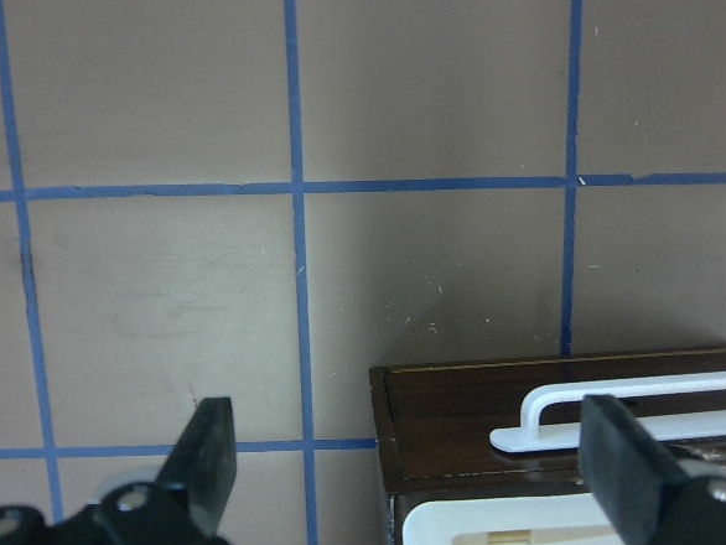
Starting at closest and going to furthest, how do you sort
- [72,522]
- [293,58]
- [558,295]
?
[72,522] → [293,58] → [558,295]

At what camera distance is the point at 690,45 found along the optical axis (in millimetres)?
491

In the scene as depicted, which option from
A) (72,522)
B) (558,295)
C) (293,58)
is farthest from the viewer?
(558,295)

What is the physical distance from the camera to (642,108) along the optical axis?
1.638 feet

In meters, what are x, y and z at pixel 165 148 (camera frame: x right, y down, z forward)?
(-0.169, -0.107, 0.496)

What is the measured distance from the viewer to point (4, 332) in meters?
0.519

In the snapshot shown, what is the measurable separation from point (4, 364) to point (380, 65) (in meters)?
0.428

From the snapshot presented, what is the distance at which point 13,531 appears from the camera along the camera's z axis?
92mm

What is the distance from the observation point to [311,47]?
0.484 m

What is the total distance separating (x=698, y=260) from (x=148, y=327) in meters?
0.500

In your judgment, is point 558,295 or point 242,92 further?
point 558,295

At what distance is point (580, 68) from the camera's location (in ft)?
1.615

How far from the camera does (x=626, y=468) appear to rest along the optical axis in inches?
4.61

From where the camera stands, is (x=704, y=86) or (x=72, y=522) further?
(x=704, y=86)

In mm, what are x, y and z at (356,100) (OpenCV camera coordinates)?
(-6, -147, 493)

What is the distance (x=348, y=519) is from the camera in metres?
0.556

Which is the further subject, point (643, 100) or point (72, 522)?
point (643, 100)

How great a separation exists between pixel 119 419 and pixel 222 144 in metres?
0.269

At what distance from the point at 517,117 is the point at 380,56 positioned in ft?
0.420

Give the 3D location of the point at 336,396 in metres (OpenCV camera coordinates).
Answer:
(-0.025, 0.115, 0.536)

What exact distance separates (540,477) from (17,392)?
0.459 metres

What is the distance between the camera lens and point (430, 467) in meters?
0.351

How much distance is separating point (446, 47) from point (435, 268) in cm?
18.9
